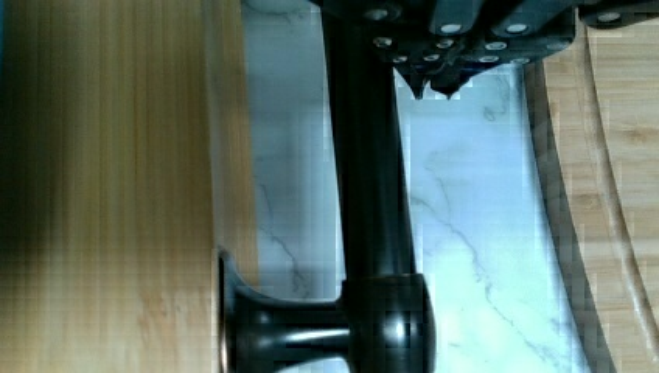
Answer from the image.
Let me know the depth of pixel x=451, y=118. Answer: 9.6 in
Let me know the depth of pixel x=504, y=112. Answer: 9.8 in
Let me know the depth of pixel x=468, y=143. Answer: 9.6 in
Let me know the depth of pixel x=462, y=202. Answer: 9.2 in
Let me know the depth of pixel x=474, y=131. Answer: 9.6 in
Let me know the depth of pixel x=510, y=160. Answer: 9.5 in
